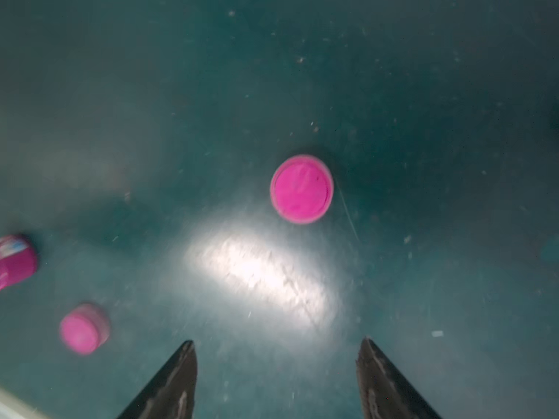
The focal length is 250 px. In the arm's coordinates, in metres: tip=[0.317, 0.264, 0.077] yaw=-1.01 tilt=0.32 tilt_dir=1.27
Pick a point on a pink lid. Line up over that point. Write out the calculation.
Pink lid: at (303, 182)
Going straight down, the gripper lands at: (294, 279)
Offset right in the picture ≈ 0.006 m
Offset up in the picture ≈ 0.058 m
Picture right, in the arm's axes = (cos(yaw), sin(yaw)) = (cos(-1.01), sin(-1.01)) = (0.532, -0.847)
Picture up, in the arm's axes = (-sin(yaw), cos(yaw)) = (0.847, 0.532)
Move = offset right × picture right + offset up × picture up = 0.006 × (0.532, -0.847) + 0.058 × (0.847, 0.532) = (0.052, 0.026) m
Target = tip + move = (0.317, 0.264) + (0.052, 0.026) = (0.369, 0.290) m
Length of the move = √(0.052² + 0.026²) = 0.058 m
Lined up before moving (within 0.02 m)? 0.058 ≥ 0.02, so no
